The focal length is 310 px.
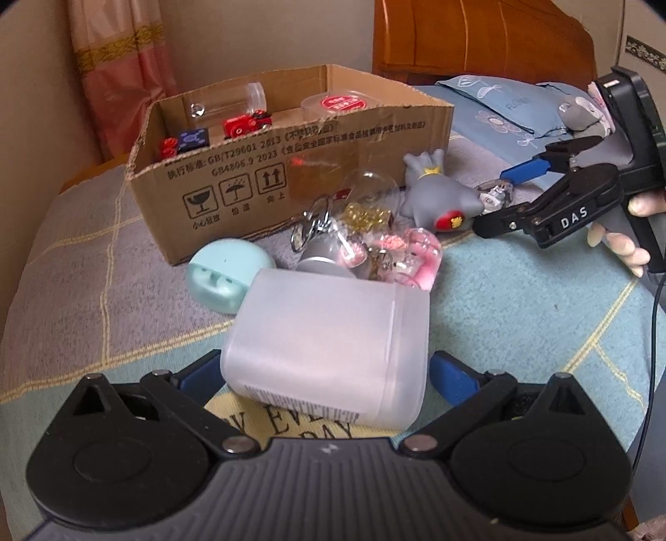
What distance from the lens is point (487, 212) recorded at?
22.9 centimetres

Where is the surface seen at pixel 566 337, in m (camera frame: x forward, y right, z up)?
(0.161, 0.159, -0.039)

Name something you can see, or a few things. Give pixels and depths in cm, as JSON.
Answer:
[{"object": "frosted white plastic jar", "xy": [329, 346], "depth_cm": 12.0}]

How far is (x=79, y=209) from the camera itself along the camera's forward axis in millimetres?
262

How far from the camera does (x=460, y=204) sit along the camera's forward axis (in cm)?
19.1

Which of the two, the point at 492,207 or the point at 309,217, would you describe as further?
the point at 492,207

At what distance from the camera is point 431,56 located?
0.85 metres

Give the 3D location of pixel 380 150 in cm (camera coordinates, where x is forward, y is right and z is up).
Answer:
(21.6, 3.7, 9.7)

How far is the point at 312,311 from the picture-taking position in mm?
131

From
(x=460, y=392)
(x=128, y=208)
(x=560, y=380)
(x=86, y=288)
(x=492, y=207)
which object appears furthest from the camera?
(x=128, y=208)

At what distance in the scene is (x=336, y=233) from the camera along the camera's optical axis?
0.15 metres

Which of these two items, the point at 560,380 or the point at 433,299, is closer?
the point at 560,380

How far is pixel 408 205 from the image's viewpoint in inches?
8.13

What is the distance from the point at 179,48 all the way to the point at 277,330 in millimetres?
1049

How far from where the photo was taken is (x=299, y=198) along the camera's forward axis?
0.706ft

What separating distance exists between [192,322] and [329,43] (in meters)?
1.12

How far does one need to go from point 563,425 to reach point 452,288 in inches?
5.72

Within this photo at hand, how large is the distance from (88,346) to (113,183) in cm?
23.2
